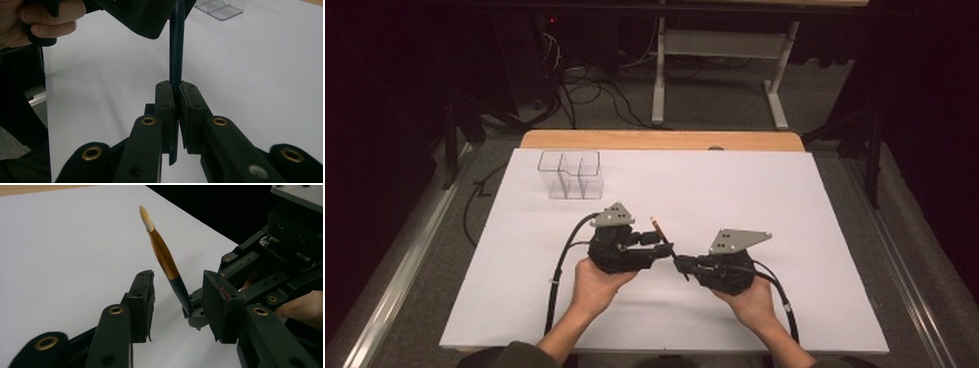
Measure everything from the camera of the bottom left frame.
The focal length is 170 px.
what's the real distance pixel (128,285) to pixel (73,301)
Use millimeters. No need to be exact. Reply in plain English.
distance from pixel (128,285) to pixel (73,301) is roughly 78 millimetres
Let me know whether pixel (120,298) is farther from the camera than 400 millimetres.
No.
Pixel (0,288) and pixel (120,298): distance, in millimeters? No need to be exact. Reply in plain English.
A string stretched from pixel (0,288) to pixel (120,298) would measure 137 millimetres.
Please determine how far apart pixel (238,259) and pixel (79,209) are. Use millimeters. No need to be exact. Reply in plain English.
Between pixel (238,259) and pixel (79,209), the distance is 326 millimetres.
